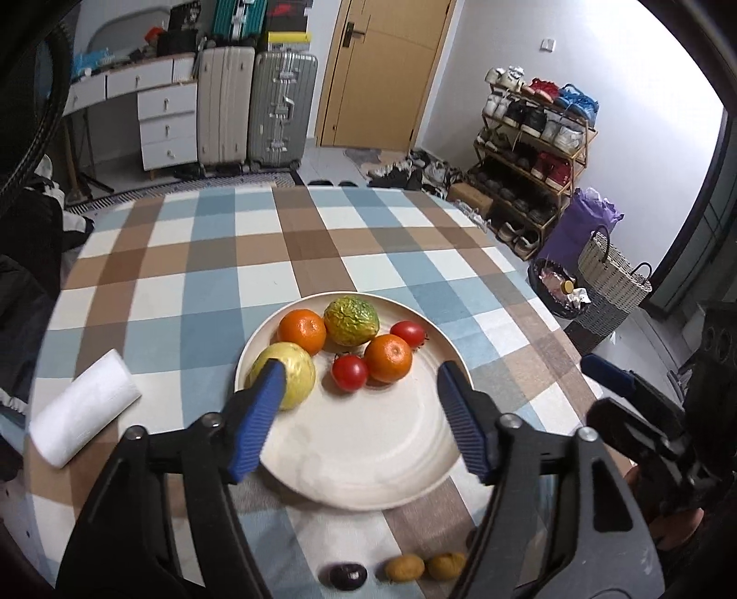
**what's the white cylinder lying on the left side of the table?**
a roll of paper towels

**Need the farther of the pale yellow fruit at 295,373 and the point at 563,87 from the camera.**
point at 563,87

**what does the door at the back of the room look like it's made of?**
it looks like it's made of light brown wood.

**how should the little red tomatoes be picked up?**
gently, so they don't get squashed

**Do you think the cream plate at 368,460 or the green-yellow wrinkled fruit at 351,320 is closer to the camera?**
cream plate

